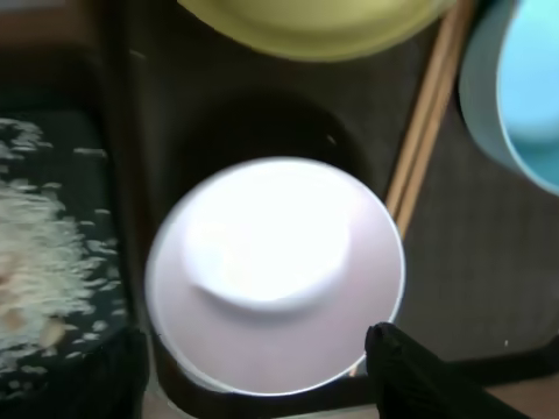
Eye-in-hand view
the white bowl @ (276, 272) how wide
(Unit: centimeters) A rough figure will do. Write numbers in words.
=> Twelve centimetres.
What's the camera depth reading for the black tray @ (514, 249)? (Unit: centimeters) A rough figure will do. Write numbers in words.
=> Twenty-four centimetres.
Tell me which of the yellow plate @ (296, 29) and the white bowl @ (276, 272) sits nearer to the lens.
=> The yellow plate.
